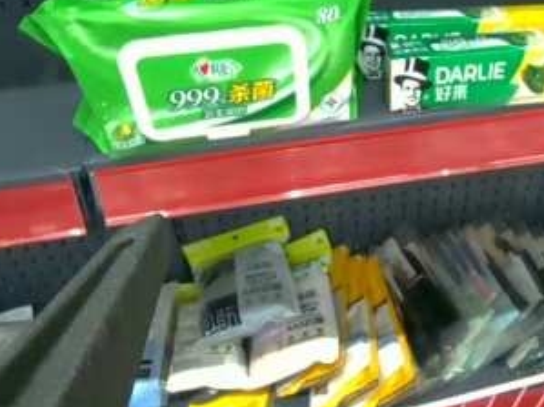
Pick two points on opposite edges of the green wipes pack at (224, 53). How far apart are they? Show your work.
Physical size ≈ 18.2 cm
Edge pixels: (75, 75), (361, 34)
Size in the image = √((361 − 75)² + (75 − 34)²) = 289 px
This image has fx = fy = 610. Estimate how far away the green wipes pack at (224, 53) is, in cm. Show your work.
Depth = focal length × physical size / size in the image = 610 × 18.2 / 289 = 38.4 cm
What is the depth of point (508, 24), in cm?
47.6
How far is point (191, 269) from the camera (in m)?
0.868
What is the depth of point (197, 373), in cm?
75.1
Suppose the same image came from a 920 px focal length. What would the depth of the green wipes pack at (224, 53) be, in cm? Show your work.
Depth = focal length × physical size / size in the image = 920 × 18.2 / 289 = 57.9 cm
